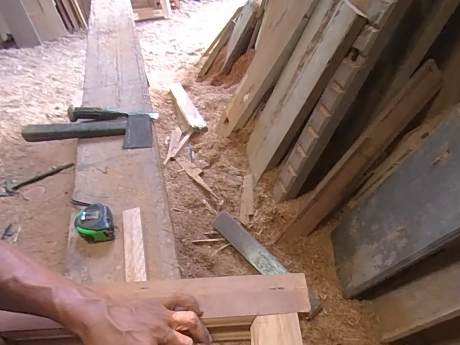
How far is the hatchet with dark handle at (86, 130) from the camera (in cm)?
84.2
